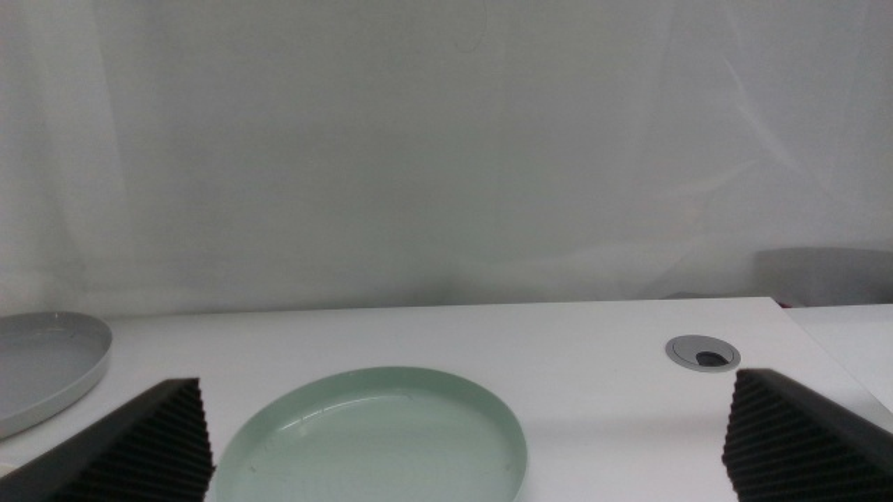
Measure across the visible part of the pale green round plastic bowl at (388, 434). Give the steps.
True size ≈ 18.4 cm
Edge pixels: (236, 434), (522, 434)
Size in pixels = 522 - 236 = 286 px
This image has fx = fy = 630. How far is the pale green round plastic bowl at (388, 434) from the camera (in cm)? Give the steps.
Depth = focal length · true size / size in pixels = 630 · 18.4 / 286 = 40.5 cm
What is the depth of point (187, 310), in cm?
61.6
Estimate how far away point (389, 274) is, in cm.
61.4
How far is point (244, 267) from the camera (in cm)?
60.2
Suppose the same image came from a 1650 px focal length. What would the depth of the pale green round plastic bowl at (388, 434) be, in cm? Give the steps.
Depth = focal length · true size / size in pixels = 1650 · 18.4 / 286 = 106.2 cm
